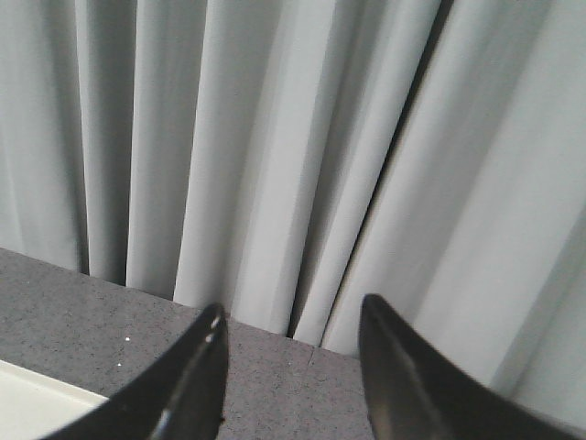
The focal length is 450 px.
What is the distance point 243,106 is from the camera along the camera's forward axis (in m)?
0.585

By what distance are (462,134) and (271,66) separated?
0.246 m

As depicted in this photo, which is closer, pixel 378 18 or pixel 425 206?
pixel 378 18

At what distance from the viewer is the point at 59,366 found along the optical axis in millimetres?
554

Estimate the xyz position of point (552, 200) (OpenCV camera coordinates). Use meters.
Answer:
(0.303, -0.011, 0.525)

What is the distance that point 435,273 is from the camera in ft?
2.073

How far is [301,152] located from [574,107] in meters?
0.304

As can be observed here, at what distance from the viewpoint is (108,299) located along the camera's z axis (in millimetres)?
684

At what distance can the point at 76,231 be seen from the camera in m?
0.720

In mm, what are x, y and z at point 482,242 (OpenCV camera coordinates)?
(247, 42, 584)

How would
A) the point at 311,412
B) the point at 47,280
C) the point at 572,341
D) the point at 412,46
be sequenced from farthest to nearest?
the point at 47,280 > the point at 572,341 > the point at 311,412 > the point at 412,46

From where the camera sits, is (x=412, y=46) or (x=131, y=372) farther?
(x=131, y=372)

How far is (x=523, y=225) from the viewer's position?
549 mm

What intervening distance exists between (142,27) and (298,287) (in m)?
0.408

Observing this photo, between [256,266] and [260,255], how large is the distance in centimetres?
2.1

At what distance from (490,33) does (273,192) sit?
311 mm

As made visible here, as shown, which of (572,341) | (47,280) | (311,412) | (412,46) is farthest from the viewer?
(47,280)

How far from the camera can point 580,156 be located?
500 mm

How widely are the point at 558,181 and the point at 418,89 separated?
0.189 metres

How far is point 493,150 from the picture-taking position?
1.807 feet

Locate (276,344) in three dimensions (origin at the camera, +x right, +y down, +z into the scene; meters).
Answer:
(-0.019, 0.196, 0.660)

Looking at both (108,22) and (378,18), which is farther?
(108,22)

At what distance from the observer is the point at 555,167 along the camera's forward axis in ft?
1.695
